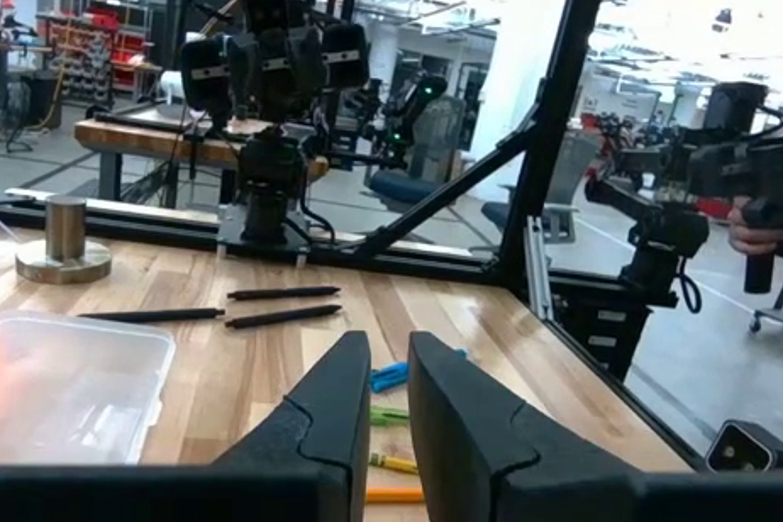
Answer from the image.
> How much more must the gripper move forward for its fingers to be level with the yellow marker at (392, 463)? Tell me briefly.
Estimated 21.9 centimetres.
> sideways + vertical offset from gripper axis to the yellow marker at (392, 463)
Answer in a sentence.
The gripper should go 2.3 centimetres to the right and 20.7 centimetres down.
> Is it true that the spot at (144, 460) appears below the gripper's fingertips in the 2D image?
Yes.
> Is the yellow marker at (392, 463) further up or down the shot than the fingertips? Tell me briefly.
The yellow marker at (392, 463) is further down in the shot.
